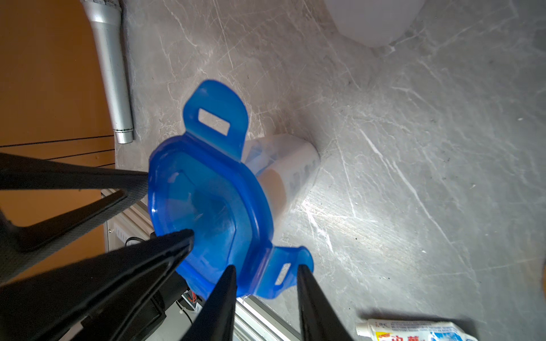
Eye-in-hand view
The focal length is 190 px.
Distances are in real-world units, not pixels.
Q: Judging from the image, how far is the spot at pixel (339,212) from the spot at pixel (426,137)?
A: 0.103 m
Q: Estimate, in the real 3D scene, the distance from the spot at pixel (375,294) to the spot at pixel (243,186).
A: It comes to 0.226 m.
Q: Depth order question: does the spot at pixel (250,18) come after the spot at pixel (426,137) going away from the camera? Reply YES or NO.
A: YES
Q: Distance from the spot at pixel (85,297) to the spot at pixel (436,285)?
A: Estimated: 0.263 m.
Q: What's the range from the camera to the spot at pixel (375,294)?
A: Roughly 0.215 m.
Q: What's the depth of the spot at pixel (339,212) in this frame?
A: It's 0.214 m away.
Q: Give the depth of the spot at pixel (85,297) relative to the camera.
A: About 0.057 m from the camera.
Q: What's the depth to the spot at pixel (436,285)?
A: It's about 0.185 m away.
